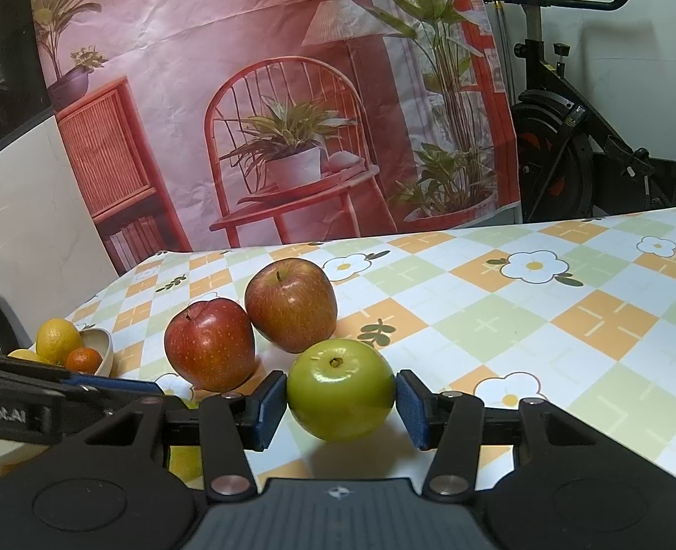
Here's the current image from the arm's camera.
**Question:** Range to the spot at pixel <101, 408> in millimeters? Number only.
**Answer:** 117

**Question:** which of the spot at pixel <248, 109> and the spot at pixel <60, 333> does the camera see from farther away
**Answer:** spot at pixel <248, 109>

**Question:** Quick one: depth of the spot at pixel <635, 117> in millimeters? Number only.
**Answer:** 849

